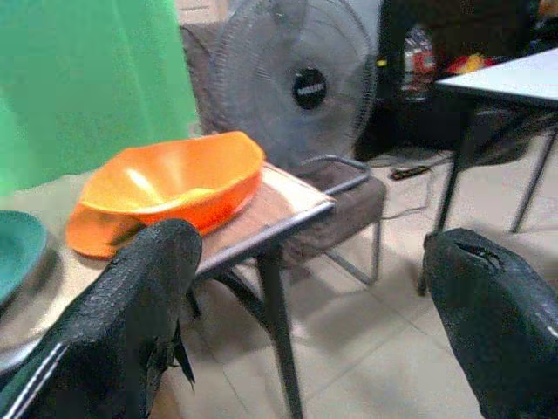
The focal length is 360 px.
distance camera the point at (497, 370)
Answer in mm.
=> The point at (497, 370) sits about 69 mm away.
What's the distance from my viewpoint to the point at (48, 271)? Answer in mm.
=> The camera is 356 mm from the point at (48, 271).
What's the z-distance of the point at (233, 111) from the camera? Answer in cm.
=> About 80.6 cm from the camera.
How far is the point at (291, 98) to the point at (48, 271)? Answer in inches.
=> roughly 23.9 in
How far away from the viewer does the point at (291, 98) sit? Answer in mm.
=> Maybe 808 mm.
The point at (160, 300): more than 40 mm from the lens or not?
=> yes
